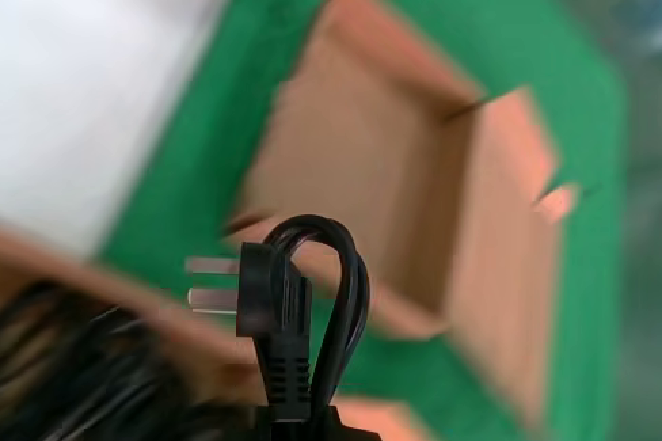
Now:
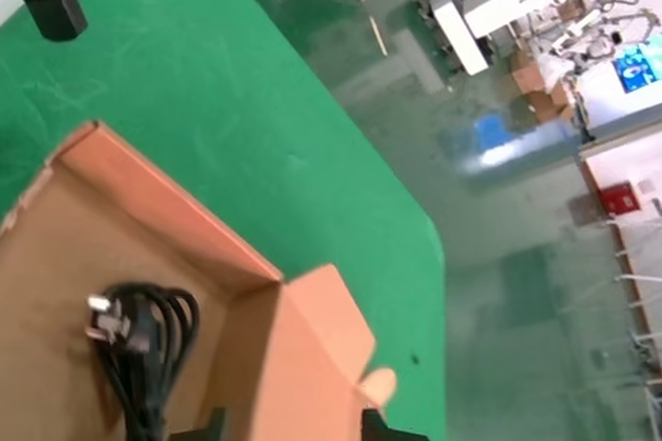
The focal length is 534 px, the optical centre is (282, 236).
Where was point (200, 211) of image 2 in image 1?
[420, 46]
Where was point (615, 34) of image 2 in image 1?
out of view
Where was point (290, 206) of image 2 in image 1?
[480, 54]
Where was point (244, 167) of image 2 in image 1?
[442, 20]
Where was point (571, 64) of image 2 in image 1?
out of view
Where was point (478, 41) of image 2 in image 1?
out of view
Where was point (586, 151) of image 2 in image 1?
out of view
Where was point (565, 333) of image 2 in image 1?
out of view
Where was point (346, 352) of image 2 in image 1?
[529, 171]
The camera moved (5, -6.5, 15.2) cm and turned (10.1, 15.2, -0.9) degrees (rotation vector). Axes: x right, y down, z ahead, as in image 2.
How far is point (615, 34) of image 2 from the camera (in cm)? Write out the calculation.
Match in image 1: out of view, so can't triangulate
Depth ≈ 463.3 cm
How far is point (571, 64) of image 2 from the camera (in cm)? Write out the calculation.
Match in image 1: out of view, so can't triangulate
Depth ≈ 480.4 cm
